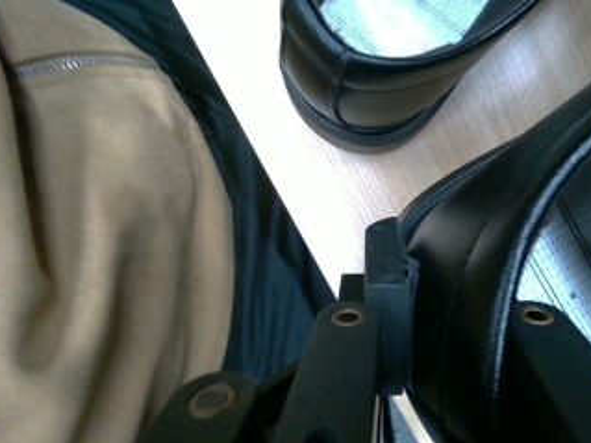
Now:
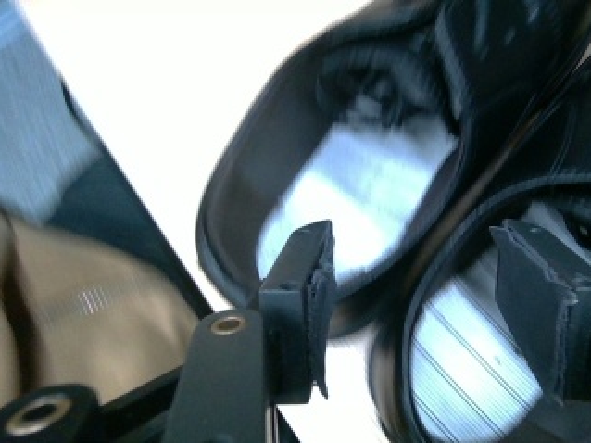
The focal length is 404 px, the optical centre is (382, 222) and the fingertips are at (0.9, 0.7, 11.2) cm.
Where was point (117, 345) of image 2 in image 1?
[113, 116]
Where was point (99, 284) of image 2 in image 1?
[89, 55]
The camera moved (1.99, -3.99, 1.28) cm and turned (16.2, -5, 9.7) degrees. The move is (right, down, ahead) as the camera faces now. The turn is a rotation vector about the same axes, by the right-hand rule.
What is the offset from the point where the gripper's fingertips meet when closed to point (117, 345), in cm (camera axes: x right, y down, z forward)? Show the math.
In image 1: (113, 116)
Lens distortion: small
With the camera's turn undone = (113, 116) rotated by (-16.2, 5, -9.7) degrees = (162, 275)
Shift in y = 275 − 345 = -70 px
Pixels from centre = 275 − 222 = 53 px
Depth = (focal length × move down − pixels from centre × move ahead) ÷ shift = (404 × (-3.99) − 53 × 1.28) ÷ (-70) = (-1611.96 − 67.84) ÷ (-70) = -1679.8 ÷ (-70) = 24.0 cm
Right of the camera ≈ -15.9 cm
Down from the camera ≈ 7.4 cm
From the fingertips = (right, down, depth) − fingertips = (-15.9, 7.4, 24.0) − (0.9, 0.7, 11.2) = (-16.8, 6.7, 12.8) cm
Between the fingers? no
